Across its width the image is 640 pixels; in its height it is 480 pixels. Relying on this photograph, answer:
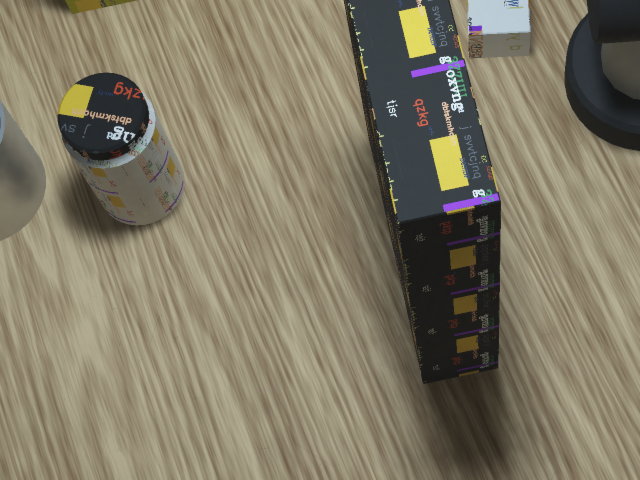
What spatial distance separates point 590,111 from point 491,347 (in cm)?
19.5

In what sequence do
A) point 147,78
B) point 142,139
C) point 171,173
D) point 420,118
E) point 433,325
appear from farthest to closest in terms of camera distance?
point 147,78
point 171,173
point 142,139
point 433,325
point 420,118

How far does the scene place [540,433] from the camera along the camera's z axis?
0.96 m

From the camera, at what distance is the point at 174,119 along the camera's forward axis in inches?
42.57

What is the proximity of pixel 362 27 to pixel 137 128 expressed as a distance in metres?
0.23

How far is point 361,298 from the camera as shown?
3.320ft

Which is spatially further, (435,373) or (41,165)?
(41,165)

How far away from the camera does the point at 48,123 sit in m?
1.09

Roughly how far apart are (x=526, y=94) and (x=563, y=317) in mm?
175

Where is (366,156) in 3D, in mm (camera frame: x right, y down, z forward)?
(34, -61, 1052)

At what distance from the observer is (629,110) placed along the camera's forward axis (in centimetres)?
100.4

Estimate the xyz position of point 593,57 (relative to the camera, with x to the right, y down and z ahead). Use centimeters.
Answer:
(19.5, -13.0, 102.3)

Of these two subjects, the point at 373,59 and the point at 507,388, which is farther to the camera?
the point at 507,388

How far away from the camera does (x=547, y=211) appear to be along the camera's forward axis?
3.348 feet

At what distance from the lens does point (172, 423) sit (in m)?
0.99

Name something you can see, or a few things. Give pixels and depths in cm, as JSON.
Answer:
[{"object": "jar", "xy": [121, 148], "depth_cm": 93.9}]

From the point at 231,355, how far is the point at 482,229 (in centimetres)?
31.4

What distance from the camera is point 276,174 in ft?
3.46
